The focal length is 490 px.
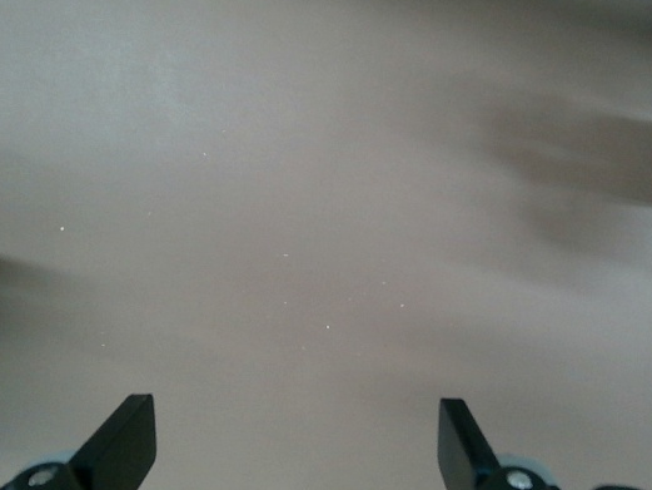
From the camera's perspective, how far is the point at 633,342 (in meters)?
0.580

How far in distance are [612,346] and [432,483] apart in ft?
0.911

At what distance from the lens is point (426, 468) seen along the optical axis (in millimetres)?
603

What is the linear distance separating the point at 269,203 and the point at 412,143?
7.06 inches

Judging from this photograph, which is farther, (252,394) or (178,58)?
(252,394)

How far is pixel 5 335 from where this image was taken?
59.1 cm

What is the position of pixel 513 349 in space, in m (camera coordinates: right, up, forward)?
(0.227, -0.126, 0.584)

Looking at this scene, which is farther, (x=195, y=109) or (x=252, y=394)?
(x=252, y=394)

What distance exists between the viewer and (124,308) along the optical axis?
0.585 metres

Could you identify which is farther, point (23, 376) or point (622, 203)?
point (23, 376)

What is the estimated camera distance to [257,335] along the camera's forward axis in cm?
58.6

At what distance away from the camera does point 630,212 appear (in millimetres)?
562

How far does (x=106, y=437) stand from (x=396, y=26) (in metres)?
0.528

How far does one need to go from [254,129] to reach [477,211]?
276mm

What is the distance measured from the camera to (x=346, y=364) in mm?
589

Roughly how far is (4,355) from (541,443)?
66.8cm

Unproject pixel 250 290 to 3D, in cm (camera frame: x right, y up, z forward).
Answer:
(-8.9, -5.3, 57.9)

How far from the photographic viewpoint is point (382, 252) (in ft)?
1.875

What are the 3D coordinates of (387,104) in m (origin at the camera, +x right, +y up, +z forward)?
(0.070, 0.161, 0.551)

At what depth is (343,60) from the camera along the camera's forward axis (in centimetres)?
54.6

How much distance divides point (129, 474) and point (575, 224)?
0.560 meters
